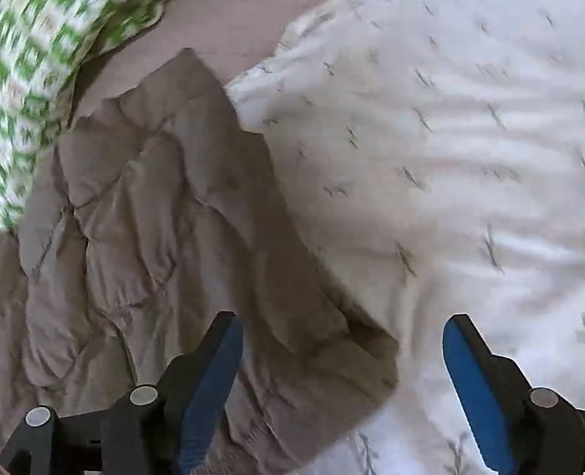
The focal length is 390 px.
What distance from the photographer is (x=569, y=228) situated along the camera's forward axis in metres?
0.154

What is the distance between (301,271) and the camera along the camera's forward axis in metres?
0.178

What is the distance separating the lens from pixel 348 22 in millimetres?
375

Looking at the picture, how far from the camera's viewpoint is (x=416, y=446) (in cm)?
15.4

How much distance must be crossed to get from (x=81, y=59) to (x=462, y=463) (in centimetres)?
48.4

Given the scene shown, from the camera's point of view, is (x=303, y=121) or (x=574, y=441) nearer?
(x=574, y=441)

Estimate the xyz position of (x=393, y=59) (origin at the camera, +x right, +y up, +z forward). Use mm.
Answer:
(82, 150, 295)

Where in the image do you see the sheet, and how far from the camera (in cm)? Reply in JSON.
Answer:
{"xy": [568, 174], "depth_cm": 16.6}

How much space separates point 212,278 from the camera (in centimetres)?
17.9

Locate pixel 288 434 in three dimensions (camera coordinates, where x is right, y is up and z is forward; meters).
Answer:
(-0.004, -0.083, 0.150)

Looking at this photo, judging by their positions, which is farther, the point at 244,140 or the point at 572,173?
the point at 244,140

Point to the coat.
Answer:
(172, 261)

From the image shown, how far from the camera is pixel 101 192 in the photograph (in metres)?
0.236

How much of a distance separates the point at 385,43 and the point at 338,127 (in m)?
0.106

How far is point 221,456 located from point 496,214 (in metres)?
0.179

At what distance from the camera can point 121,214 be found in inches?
8.70

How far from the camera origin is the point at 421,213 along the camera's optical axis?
0.682 ft

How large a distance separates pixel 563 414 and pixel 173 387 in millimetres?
84
